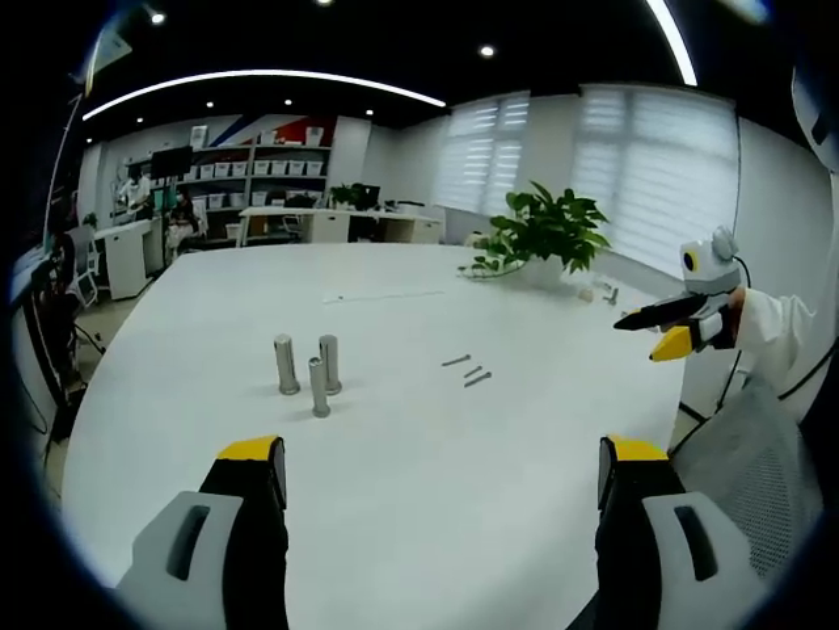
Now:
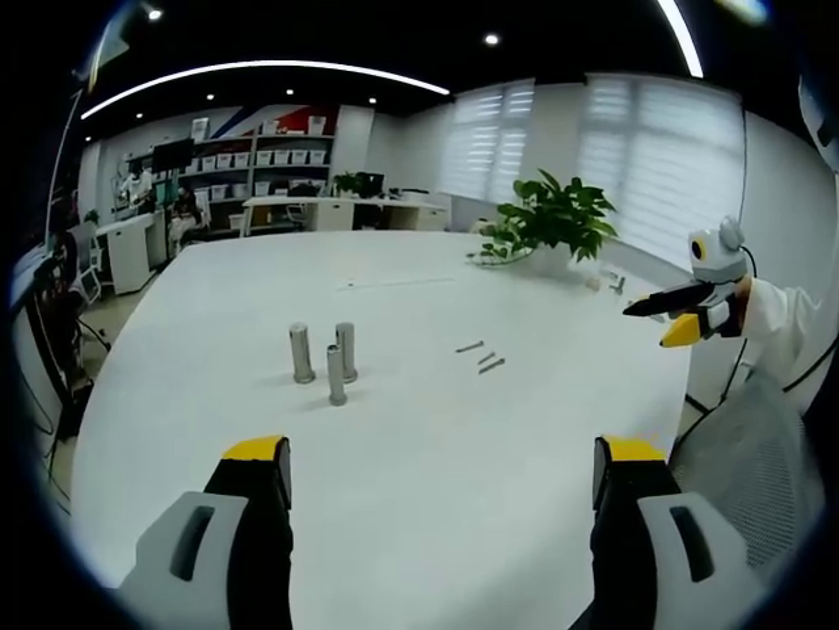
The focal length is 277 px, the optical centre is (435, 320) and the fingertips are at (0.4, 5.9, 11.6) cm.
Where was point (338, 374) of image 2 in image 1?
[320, 386]
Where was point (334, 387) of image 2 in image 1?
[317, 399]
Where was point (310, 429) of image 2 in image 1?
[299, 438]
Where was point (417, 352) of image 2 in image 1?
[404, 365]
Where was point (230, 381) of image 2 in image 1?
[219, 389]
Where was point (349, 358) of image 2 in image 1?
[333, 371]
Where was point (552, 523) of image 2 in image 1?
[545, 531]
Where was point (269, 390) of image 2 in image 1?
[257, 400]
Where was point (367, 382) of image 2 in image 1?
[353, 394]
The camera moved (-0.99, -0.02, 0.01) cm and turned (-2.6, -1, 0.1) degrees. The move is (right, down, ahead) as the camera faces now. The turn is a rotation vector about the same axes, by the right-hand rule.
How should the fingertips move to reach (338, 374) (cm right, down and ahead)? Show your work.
Same point in image 1: (320, 386)
Lens distortion: small
Without the rotation = (320, 386) rotated by (2.6, 1, -0.1) degrees = (327, 373)
Disparity in x = 327 - 338 = -11 px
Pixels from centre = 327 - 435 = -108 px
Depth = (focal length · move right - pixels from centre · move ahead) / disparity = (277 · (-0.99) - (-108) · 0.01) / (-11) = (-274.23 - (-1.08)) / (-11) = -273.15 / (-11) = 24.8 cm
Right of the camera ≈ -9.3 cm
Down from the camera ≈ 5.2 cm
From the fingertips = (right, down, depth) - fingertips = (-9.3, 5.2, 24.8) - (0.4, 5.9, 11.6) = (-9.7, -0.7, 13.2) cm
Between the fingers? no
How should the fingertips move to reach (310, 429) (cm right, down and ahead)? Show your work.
Same point in image 1: (299, 438)
Lens distortion: too large to triangulate
Depth by eye ≈ 22.0 cm
Right of the camera ≈ -11.5 cm
Down from the camera ≈ 10.0 cm
From the fingertips = (right, down, depth) - fingertips = (-11.5, 10.0, 22.0) - (0.4, 5.9, 11.6) = (-11.9, 4.1, 10.4) cm
Between the fingers? no
